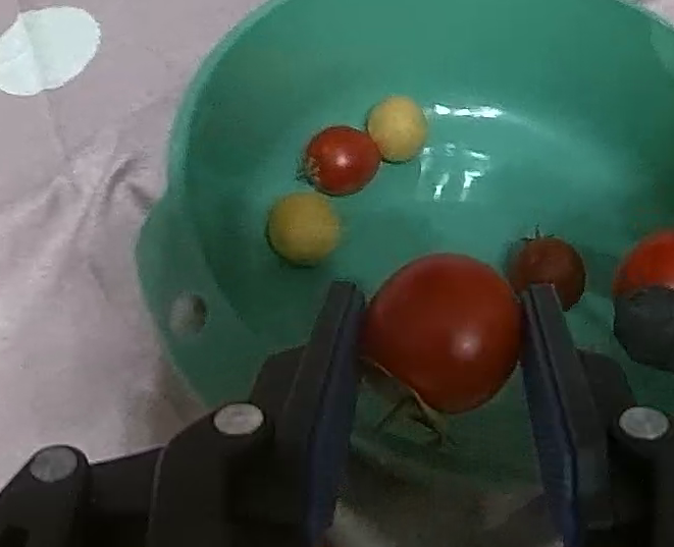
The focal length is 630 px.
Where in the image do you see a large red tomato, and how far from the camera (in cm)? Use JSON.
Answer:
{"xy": [444, 336], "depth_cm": 10.6}

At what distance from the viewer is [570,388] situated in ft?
0.287

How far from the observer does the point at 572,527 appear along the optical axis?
72 millimetres

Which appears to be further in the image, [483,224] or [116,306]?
[483,224]

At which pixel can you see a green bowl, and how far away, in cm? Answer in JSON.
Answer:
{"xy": [652, 50], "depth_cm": 22.1}

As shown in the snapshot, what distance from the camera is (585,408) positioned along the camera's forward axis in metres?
0.084

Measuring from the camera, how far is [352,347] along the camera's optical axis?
0.356 feet

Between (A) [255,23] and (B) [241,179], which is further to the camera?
(B) [241,179]

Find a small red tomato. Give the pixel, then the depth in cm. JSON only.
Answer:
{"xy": [344, 158], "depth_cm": 24.3}

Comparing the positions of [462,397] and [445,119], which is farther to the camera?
[445,119]

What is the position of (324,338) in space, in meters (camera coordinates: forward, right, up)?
(0.105, -0.002, -0.011)

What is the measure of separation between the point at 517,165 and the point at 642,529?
22.0 centimetres

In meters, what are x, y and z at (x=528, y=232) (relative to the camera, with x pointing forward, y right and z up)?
(0.251, 0.079, 0.016)

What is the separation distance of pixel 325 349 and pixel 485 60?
20.0 cm

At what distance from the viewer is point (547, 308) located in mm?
108

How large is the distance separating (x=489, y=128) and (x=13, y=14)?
11.01 inches

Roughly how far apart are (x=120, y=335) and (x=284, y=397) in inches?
4.91

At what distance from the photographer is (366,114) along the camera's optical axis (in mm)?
264

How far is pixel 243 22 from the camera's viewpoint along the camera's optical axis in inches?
7.81

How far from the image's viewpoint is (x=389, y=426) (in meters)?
0.131
